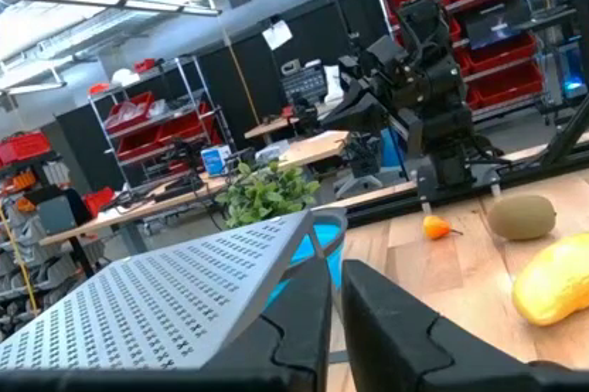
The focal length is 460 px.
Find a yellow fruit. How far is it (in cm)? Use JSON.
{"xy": [578, 269], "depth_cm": 38.1}
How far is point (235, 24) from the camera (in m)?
4.98
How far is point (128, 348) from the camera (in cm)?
26.8
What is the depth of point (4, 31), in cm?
474.0
